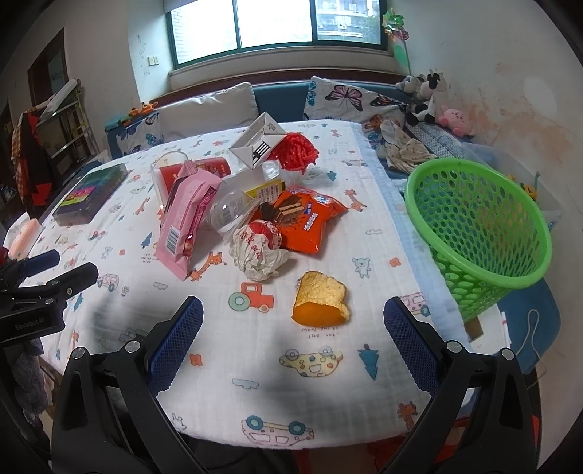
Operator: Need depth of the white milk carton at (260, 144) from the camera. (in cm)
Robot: 25.7 centimetres
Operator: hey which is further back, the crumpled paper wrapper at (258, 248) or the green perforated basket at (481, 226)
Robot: the green perforated basket
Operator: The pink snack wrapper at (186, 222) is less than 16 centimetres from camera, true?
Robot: no
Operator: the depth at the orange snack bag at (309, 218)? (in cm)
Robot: 25.0 centimetres
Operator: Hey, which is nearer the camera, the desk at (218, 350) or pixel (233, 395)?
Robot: pixel (233, 395)
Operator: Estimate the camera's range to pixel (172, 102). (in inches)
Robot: 53.0 inches
